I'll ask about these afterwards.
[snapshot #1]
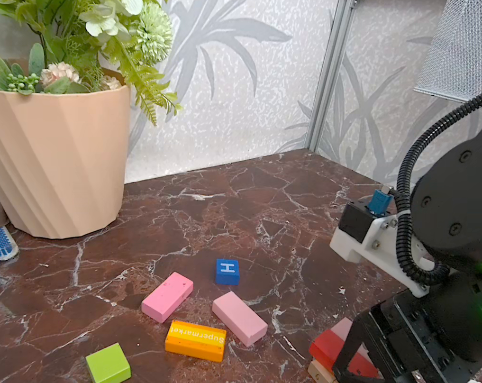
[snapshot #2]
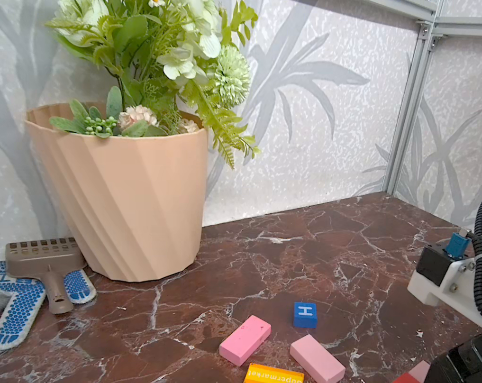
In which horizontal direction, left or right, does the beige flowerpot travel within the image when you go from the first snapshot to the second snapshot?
right
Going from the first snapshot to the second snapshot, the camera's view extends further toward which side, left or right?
left
